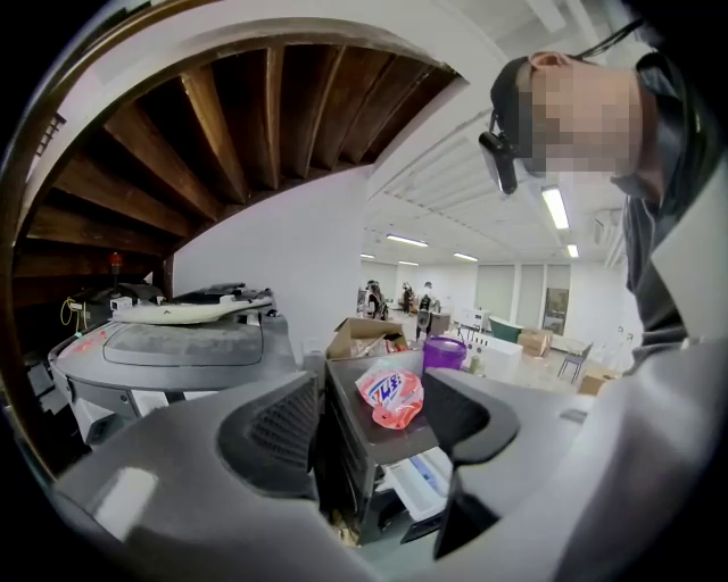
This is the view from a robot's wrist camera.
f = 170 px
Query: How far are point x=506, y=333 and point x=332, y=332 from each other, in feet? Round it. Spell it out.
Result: eighteen feet
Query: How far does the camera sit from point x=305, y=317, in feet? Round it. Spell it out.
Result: five feet
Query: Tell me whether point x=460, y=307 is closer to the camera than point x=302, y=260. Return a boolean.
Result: false
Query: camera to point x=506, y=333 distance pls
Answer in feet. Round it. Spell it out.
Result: fourteen feet
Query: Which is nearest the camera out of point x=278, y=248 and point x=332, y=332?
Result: point x=278, y=248
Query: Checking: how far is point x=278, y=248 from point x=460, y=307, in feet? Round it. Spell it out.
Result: twenty-two feet
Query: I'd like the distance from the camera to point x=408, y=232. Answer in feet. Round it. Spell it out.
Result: thirteen feet
